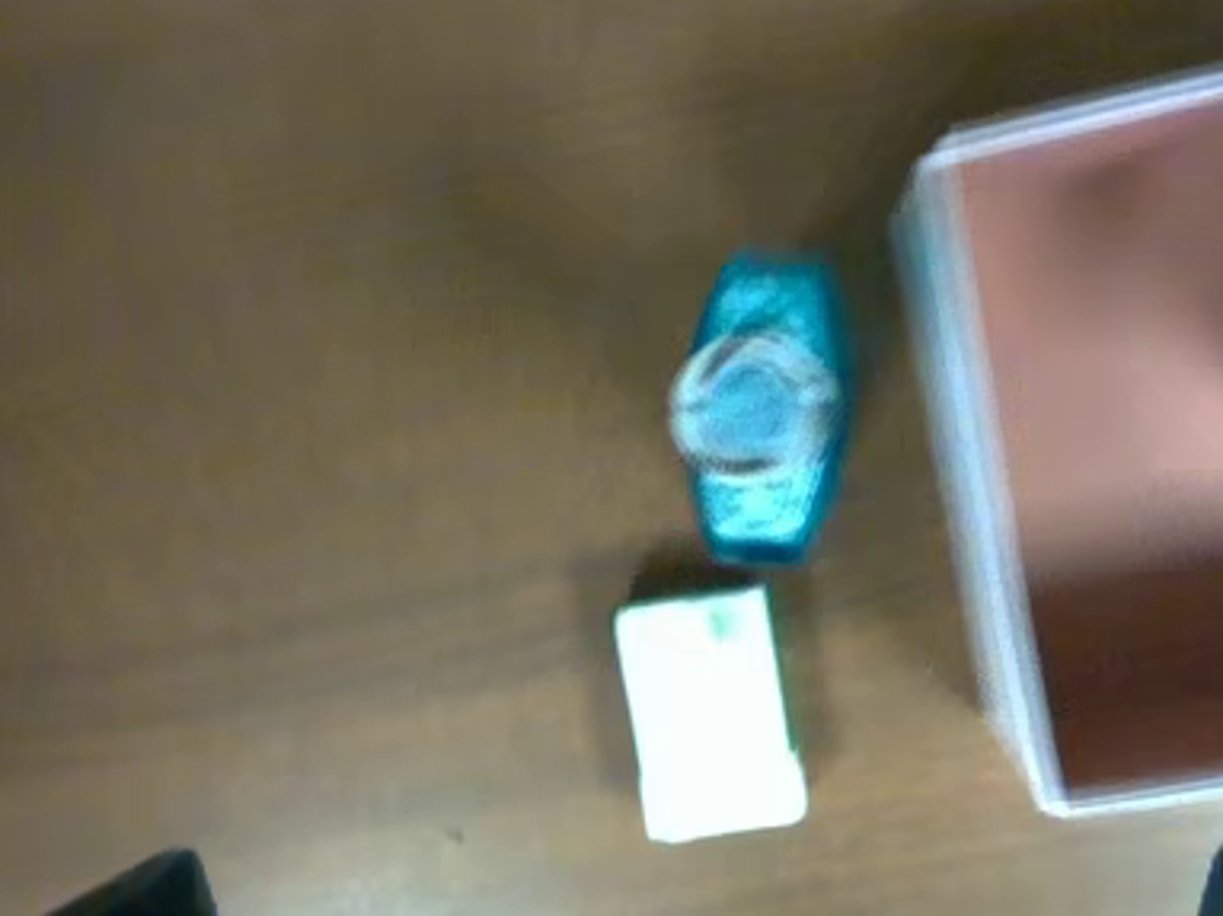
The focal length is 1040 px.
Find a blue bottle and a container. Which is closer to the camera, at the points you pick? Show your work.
Blue bottle: at (758, 413), depth ≈ 21.3 cm
Container: at (978, 486), depth ≈ 29.3 cm
Comparison: 21.3 < 29.3
Closer to the camera: blue bottle
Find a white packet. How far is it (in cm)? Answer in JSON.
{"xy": [713, 716], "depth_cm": 37.1}
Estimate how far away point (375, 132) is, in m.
0.39
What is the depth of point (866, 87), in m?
0.37
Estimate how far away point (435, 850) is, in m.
0.41
